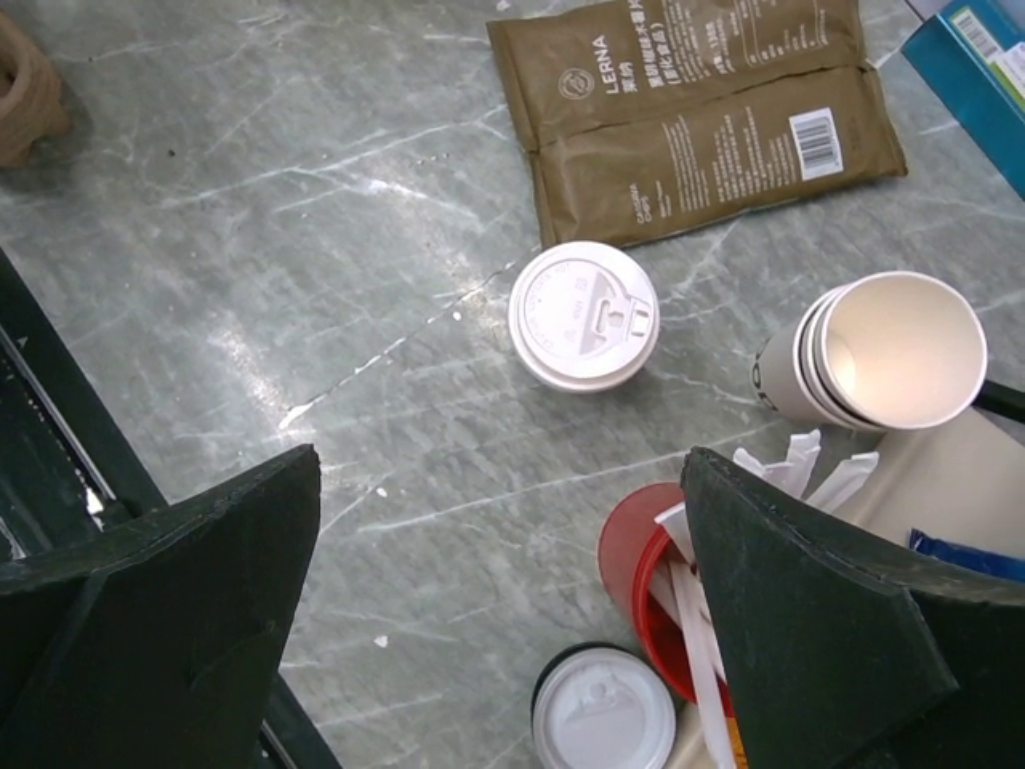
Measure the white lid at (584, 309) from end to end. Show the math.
Physical span ≈ 8.8 cm
Opposite edges: (584, 242), (584, 391)
Span in the image = 391 − 242 = 149 px
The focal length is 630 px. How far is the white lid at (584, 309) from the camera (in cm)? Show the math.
Depth = focal length × physical span / span in the image = 630 × 8.8 / 149 = 37.2 cm
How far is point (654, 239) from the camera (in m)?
0.480
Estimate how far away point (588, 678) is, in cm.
41.6
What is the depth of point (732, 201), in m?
0.470
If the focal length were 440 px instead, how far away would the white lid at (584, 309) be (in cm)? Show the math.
Depth = focal length × physical span / span in the image = 440 × 8.8 / 149 = 26.0 cm
